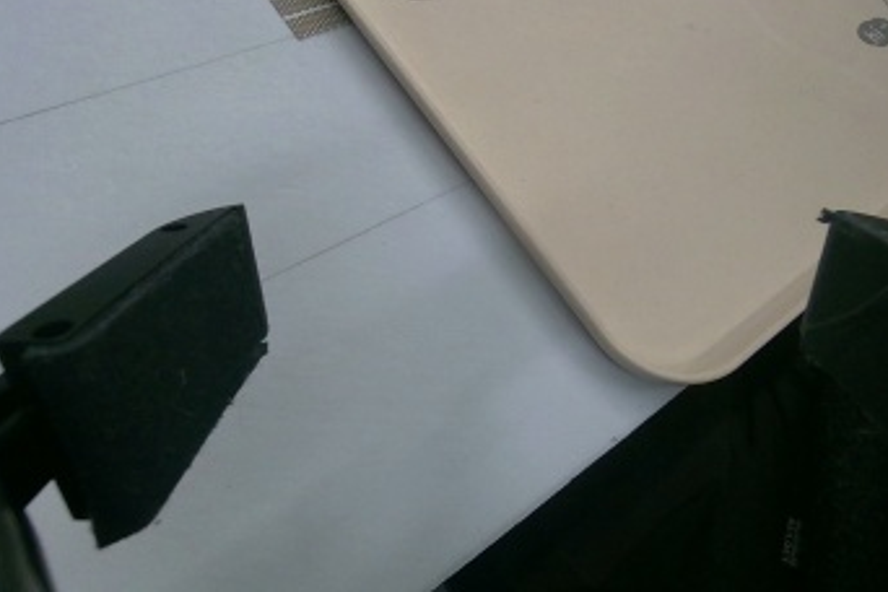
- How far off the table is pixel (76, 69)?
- 0 millimetres
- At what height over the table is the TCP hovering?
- 83 millimetres
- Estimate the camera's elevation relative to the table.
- 174 millimetres
